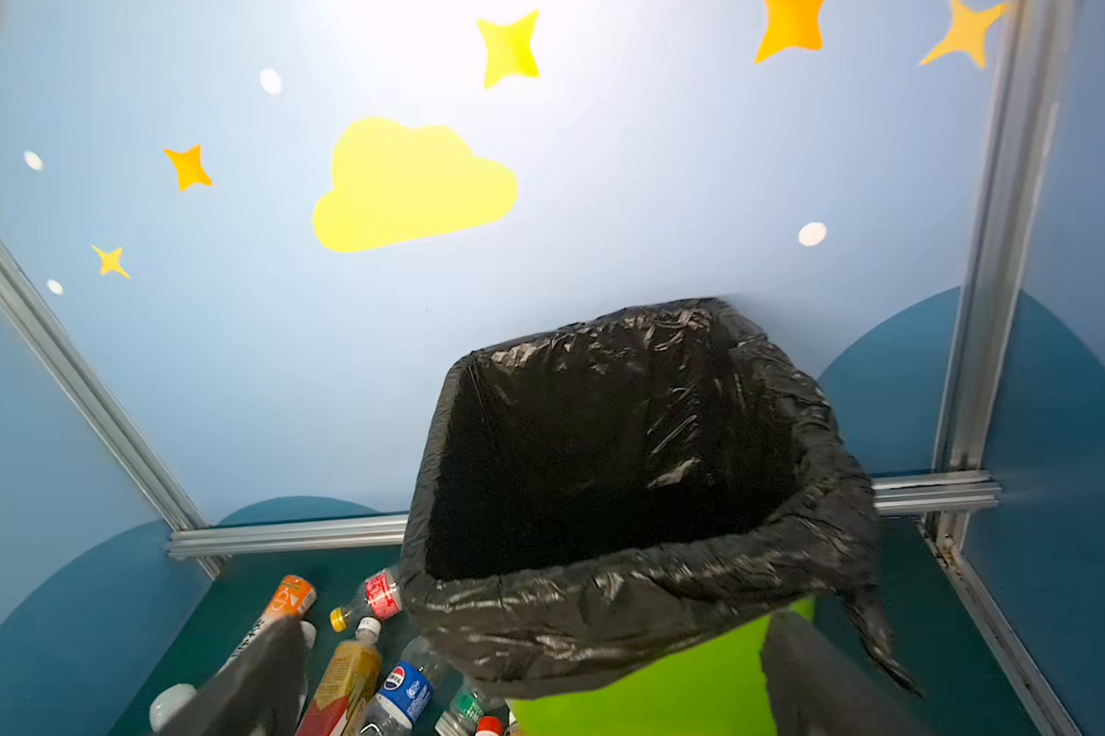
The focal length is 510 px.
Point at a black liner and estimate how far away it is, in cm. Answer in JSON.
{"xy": [620, 623], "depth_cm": 29.6}
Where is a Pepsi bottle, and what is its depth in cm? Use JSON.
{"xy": [404, 691], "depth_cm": 61.3}
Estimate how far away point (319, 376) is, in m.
0.72
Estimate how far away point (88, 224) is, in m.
0.66
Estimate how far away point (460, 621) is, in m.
0.31
